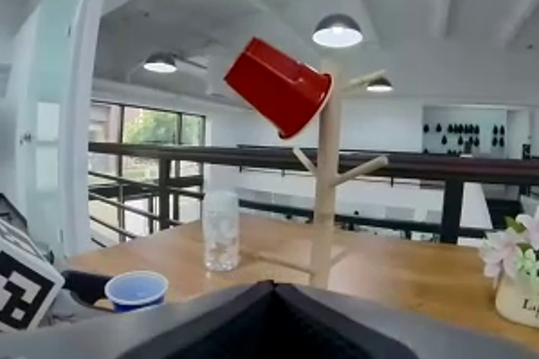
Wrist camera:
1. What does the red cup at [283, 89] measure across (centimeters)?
~5.1 centimeters
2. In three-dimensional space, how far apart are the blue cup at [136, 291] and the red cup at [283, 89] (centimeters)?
~30.0 centimeters
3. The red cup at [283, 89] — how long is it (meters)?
~0.077 meters
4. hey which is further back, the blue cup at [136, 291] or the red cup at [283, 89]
the blue cup
